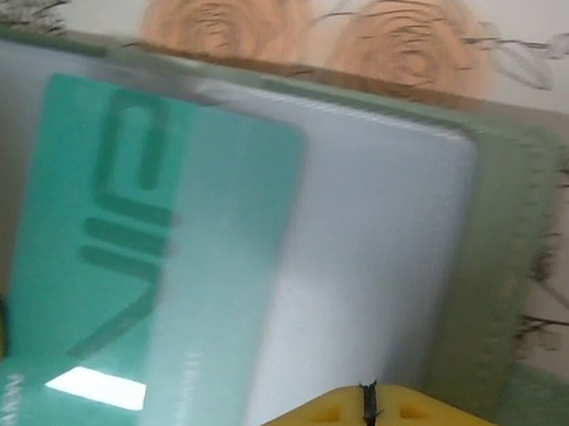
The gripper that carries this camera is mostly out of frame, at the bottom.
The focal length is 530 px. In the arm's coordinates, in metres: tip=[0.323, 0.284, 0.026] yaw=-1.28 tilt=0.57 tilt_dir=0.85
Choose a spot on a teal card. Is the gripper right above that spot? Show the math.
Teal card: pixel (158, 205)
Spot straight below the gripper: (386, 394)
Offset right in the picture ≈ -0.042 m
Offset up in the picture ≈ 0.038 m
Picture right, in the arm's axes = (cos(yaw), sin(yaw)) = (cos(-1.28), sin(-1.28)) = (0.287, -0.958)
Picture up, in the arm's axes = (-sin(yaw), cos(yaw)) = (0.958, 0.287)
Move = offset right × picture right + offset up × picture up = -0.042 × (0.287, -0.958) + 0.038 × (0.958, 0.287) = (0.024, 0.051) m
Goal = tip + move = (0.323, 0.284) + (0.024, 0.051) = (0.347, 0.335) m
Length of the move = √(0.024² + 0.051²) = 0.056 m
Lined up (within 0.02 m)? 0.056 ≥ 0.02, so no
